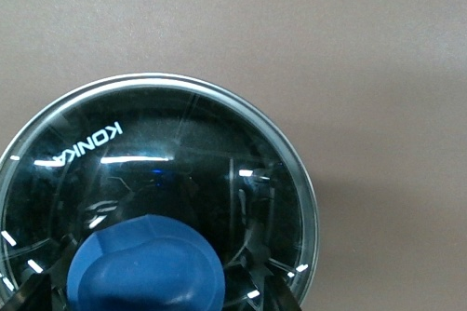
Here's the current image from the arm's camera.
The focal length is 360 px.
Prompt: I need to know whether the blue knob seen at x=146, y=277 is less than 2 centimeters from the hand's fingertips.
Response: Nope

